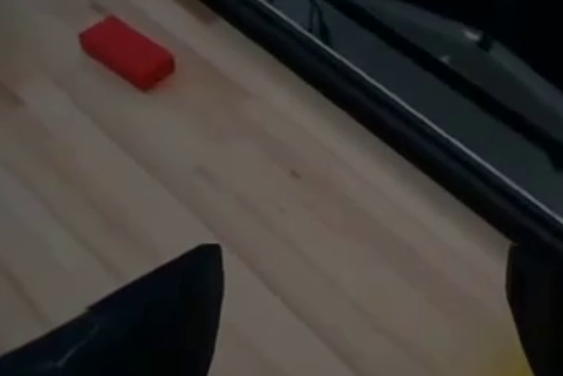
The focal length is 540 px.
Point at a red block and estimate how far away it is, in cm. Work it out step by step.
Location: (116, 45)
Edges: (91, 27), (165, 78)
Apparent span = √((165 − 91)² + (78 − 27)²) = 90 px
Real span ≈ 6.4 cm
Distance from the camera = focal length × real span / apparent span = 540 × 6.4 / 90 = 38.4 cm
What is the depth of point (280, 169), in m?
0.34
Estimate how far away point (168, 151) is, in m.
0.34
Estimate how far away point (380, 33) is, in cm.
171.3
